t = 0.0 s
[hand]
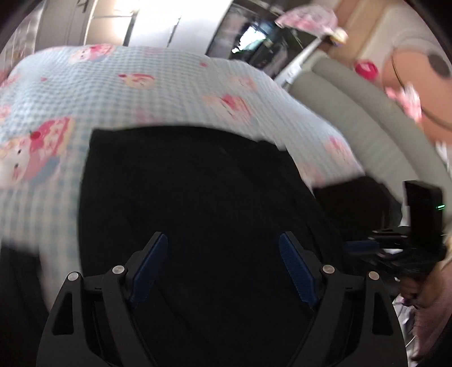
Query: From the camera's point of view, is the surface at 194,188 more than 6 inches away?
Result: Yes.
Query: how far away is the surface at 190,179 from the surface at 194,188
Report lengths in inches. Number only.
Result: 0.7
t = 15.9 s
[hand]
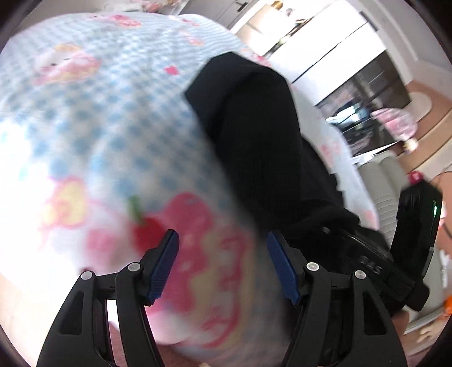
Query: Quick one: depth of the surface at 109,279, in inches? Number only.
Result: 2.5
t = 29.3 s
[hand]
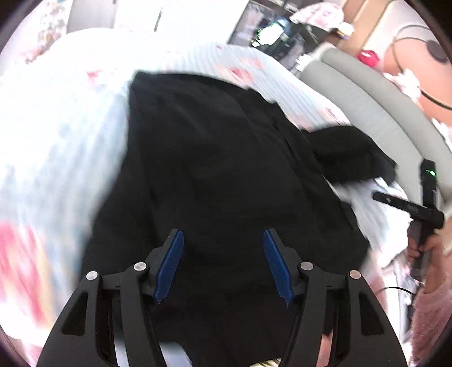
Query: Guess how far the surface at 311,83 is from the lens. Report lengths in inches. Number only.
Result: 42.1
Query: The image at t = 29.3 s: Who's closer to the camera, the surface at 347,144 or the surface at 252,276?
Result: surface at 252,276
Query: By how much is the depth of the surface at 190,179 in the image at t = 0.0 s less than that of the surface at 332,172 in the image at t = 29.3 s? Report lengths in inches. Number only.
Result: 4.6
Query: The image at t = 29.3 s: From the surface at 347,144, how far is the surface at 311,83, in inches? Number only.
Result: 41.7
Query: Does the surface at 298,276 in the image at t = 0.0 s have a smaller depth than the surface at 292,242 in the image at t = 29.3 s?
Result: Yes.
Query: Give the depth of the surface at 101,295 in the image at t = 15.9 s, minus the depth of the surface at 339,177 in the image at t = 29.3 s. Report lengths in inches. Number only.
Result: -13.1
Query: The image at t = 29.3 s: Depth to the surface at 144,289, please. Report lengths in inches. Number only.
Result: 2.4
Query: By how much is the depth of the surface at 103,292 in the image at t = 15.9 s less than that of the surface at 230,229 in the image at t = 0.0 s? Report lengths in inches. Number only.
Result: 7.6
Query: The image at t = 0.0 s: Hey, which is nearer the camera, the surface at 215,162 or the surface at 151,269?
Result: surface at 151,269
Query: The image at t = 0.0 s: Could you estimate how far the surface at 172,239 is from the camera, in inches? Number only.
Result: 8.2
